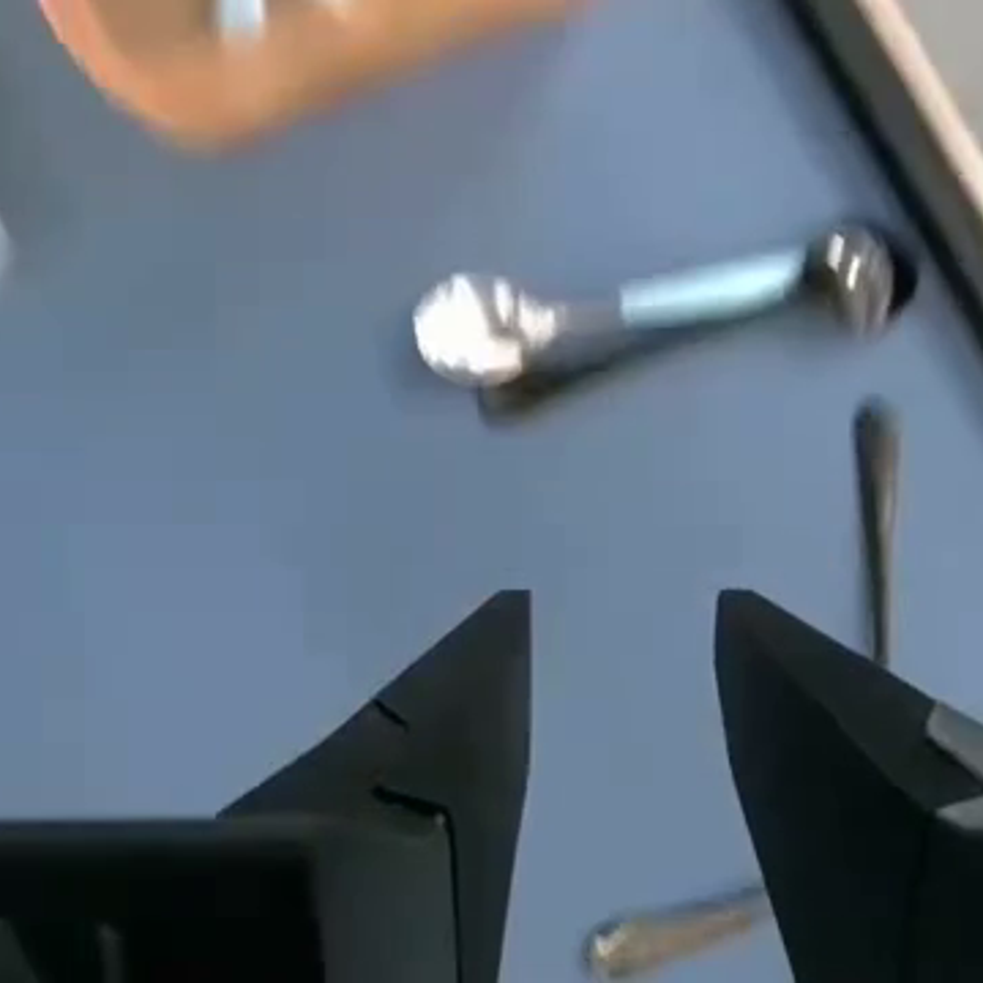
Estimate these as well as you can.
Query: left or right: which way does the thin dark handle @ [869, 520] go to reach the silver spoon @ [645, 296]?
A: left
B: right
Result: A
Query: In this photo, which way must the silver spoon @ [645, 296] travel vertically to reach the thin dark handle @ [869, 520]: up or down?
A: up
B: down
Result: B
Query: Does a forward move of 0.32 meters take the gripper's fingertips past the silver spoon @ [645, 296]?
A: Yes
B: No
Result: A
